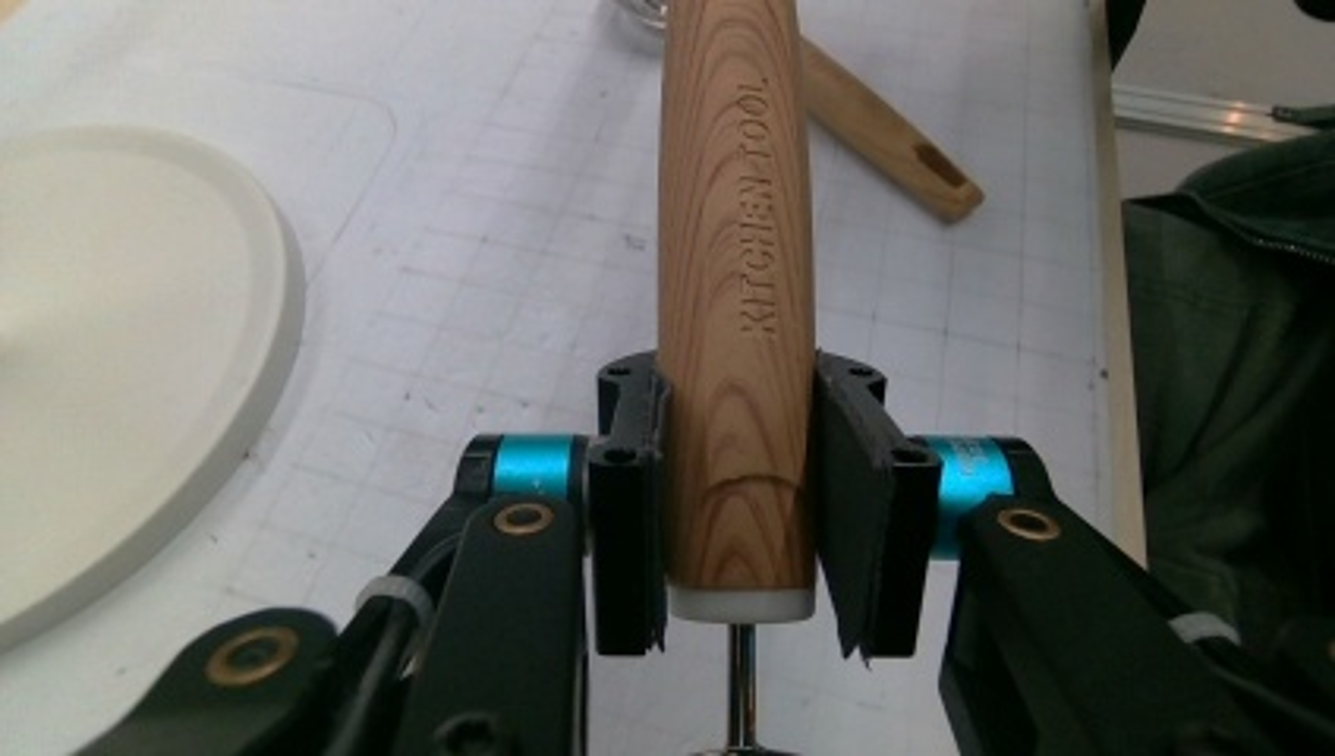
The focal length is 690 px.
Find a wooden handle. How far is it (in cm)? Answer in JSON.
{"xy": [735, 174], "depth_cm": 8.6}
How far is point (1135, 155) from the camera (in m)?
1.035
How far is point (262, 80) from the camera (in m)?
0.302
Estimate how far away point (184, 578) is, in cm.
19.7
